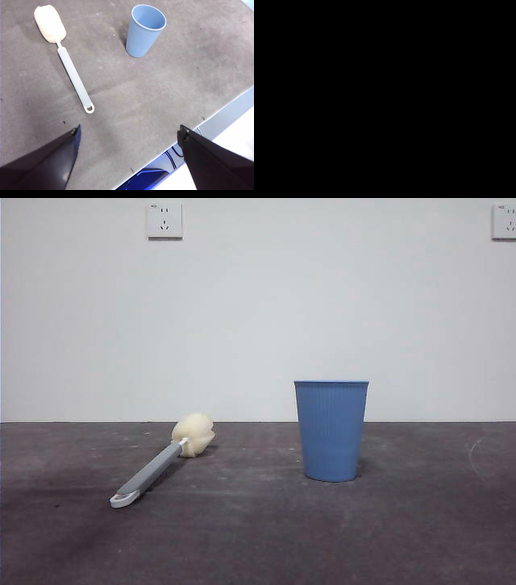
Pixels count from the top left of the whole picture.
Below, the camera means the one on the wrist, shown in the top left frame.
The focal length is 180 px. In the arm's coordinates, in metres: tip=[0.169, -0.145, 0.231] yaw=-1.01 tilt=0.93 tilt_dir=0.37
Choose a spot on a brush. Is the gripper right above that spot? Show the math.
Brush: pixel (68, 59)
Going straight down, the gripper lands at: (99, 175)
Offset right in the picture ≈ -0.090 m
Offset up in the picture ≈ 0.228 m
Picture right, in the arm's axes = (cos(yaw), sin(yaw)) = (cos(-1.01), sin(-1.01)) = (0.532, -0.847)
Picture up, in the arm's axes = (-sin(yaw), cos(yaw)) = (0.847, 0.532)
Move = offset right · picture right + offset up · picture up = -0.090 · (0.532, -0.847) + 0.228 · (0.847, 0.532) = (0.145, 0.198) m
Goal = tip + move = (0.169, -0.145) + (0.145, 0.198) = (0.314, 0.053) m
Length of the move = √(0.145² + 0.198²) = 0.245 m
Lined up (within 0.02 m)? 0.245 ≥ 0.02, so no
